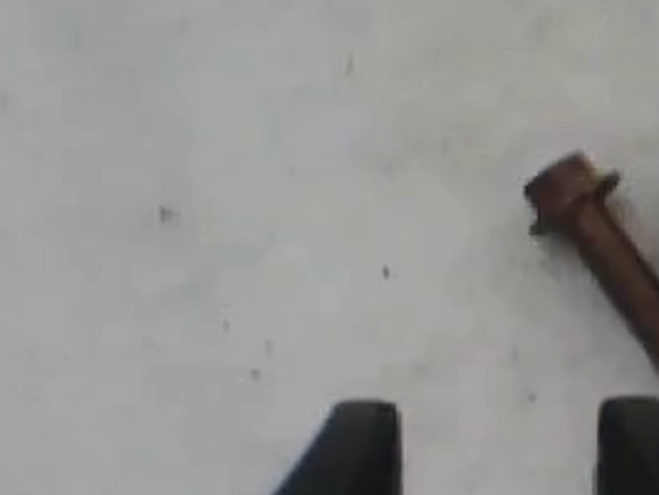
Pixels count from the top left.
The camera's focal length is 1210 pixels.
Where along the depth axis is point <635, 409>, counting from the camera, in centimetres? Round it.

11

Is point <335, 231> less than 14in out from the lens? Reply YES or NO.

YES

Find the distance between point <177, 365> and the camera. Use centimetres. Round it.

25

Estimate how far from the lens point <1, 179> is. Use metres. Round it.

0.27

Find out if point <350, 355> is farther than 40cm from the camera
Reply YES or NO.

NO

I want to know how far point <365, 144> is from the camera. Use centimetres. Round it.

25

